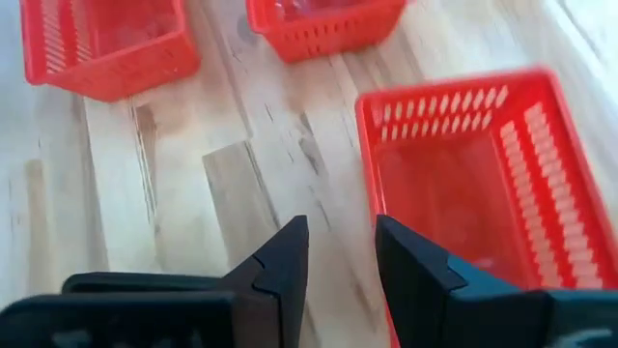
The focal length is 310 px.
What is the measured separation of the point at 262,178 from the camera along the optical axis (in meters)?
0.236

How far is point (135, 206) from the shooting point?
240 millimetres

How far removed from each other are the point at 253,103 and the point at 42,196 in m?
0.187

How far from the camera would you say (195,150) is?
0.248 metres

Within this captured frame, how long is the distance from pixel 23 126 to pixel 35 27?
3.55 inches

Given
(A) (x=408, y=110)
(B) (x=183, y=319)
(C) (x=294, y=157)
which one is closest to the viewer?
(B) (x=183, y=319)

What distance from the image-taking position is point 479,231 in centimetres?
21.0

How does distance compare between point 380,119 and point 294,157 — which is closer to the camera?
point 380,119

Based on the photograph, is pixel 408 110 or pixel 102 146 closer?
pixel 408 110

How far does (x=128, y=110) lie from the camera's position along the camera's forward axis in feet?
0.868

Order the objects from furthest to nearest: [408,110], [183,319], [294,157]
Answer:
[294,157] → [408,110] → [183,319]

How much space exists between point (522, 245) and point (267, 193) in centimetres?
17.6

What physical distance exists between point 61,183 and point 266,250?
10.34 inches

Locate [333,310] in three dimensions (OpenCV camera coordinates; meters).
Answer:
(0.014, 0.090, 0.206)

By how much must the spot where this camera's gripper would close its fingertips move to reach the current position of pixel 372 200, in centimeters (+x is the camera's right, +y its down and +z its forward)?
(2.2, -0.5, 6.0)

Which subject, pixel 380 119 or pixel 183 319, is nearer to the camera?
pixel 183 319

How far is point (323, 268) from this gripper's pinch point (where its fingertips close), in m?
0.114

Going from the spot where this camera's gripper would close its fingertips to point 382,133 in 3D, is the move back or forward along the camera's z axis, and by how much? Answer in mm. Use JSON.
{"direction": "forward", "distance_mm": 106}

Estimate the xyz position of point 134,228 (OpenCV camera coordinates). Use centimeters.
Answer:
(-13.5, 4.1, 23.6)

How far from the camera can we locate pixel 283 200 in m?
0.230

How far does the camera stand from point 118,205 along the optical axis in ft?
0.794

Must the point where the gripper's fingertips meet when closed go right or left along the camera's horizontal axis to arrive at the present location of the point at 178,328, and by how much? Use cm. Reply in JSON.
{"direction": "left", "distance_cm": 2.6}

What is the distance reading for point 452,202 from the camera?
0.711ft

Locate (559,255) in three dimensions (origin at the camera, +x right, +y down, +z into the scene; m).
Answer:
(0.143, 0.047, 0.179)

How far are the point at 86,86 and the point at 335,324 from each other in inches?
9.92

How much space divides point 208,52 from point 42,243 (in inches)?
7.93

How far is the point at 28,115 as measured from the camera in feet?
0.904
